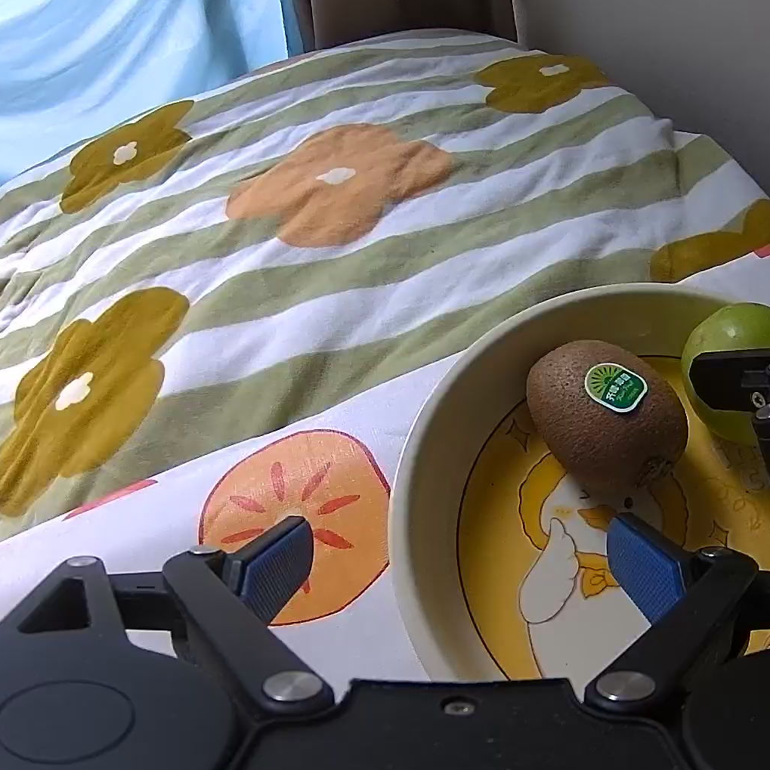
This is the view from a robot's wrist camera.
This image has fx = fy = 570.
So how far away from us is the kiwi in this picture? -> ~181 millimetres
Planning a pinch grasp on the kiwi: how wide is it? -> ~47 millimetres
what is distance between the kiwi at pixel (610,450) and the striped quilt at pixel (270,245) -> ~530 millimetres
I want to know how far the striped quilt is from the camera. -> ~599 millimetres
